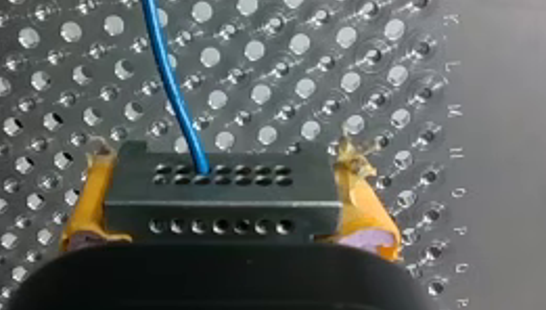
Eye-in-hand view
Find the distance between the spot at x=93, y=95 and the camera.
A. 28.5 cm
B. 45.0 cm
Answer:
A
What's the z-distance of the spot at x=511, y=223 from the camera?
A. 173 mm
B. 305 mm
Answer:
B
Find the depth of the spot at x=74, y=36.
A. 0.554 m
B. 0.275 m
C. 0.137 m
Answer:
B
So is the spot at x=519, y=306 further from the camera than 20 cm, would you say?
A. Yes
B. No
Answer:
A
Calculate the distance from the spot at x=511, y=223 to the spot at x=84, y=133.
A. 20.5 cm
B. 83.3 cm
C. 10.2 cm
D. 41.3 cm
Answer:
A
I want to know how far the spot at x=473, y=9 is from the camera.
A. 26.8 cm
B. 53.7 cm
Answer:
A
